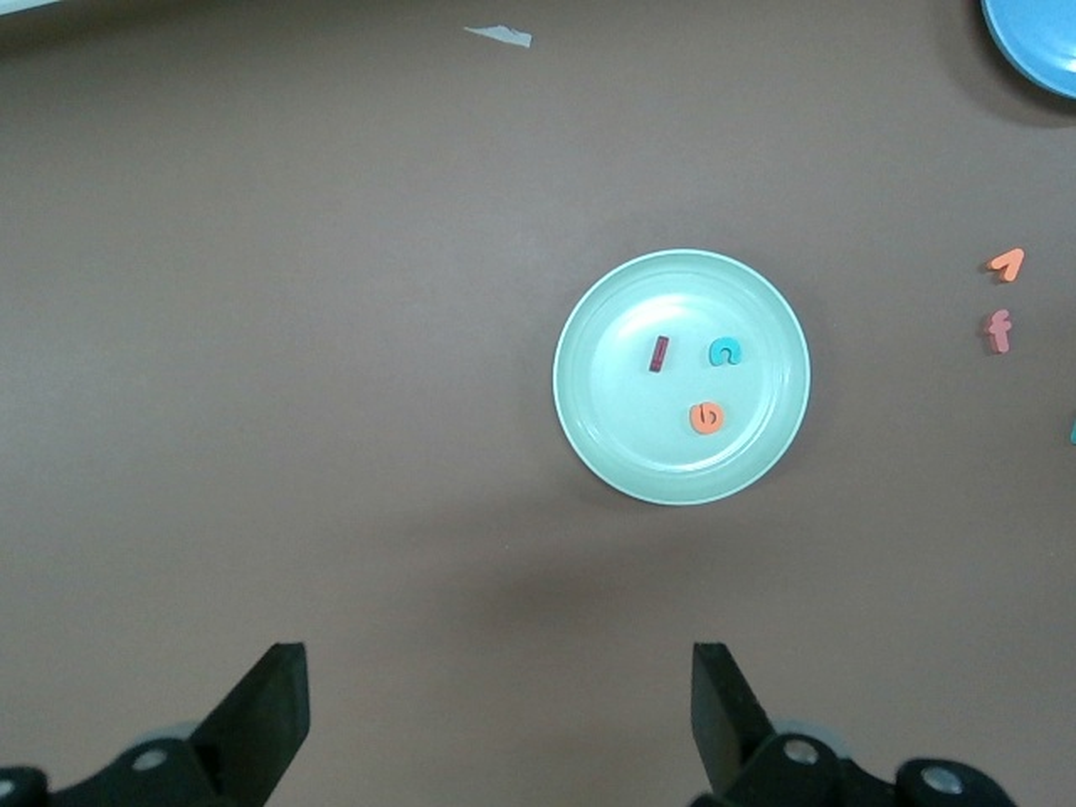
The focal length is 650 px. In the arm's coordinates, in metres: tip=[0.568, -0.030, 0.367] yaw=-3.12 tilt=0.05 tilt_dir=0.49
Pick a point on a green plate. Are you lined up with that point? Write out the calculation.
Green plate: at (673, 468)
Going straight down, the gripper lands at: (553, 436)
Error right in the image: about 0.095 m
Error up in the image: about -0.025 m
Image right, in the arm's axes = (cos(yaw), sin(yaw)) = (cos(-3.12), sin(-3.12)) = (-1.000, -0.022)
Image up, in the arm's axes = (-sin(yaw), cos(yaw)) = (0.022, -1.000)
Move = error right * image right + error up * image up = 0.095 * (-1.000, -0.022) + (-0.025) * (0.022, -1.000) = (-0.096, 0.023) m
Goal = tip + move = (0.568, -0.030) + (-0.096, 0.023) = (0.472, -0.007) m
Distance to move = sqrt((-0.096)^2 + 0.023^2) = 0.099 m
Lined up (within 0.02 m)? 0.099 >= 0.02, so no
